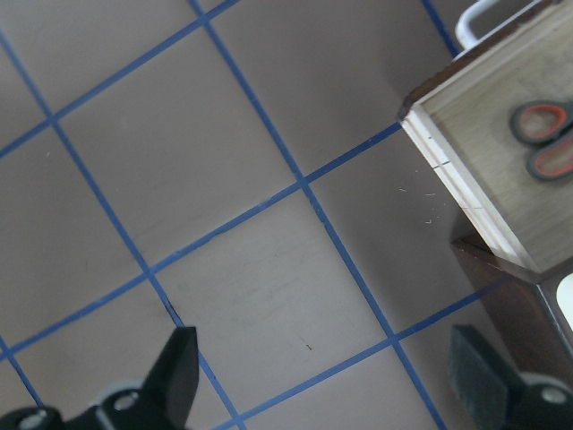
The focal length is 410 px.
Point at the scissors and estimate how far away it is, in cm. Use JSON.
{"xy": [542, 123], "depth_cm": 39.8}
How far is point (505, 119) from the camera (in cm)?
40.2
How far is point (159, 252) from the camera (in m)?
0.547
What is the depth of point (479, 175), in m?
0.400
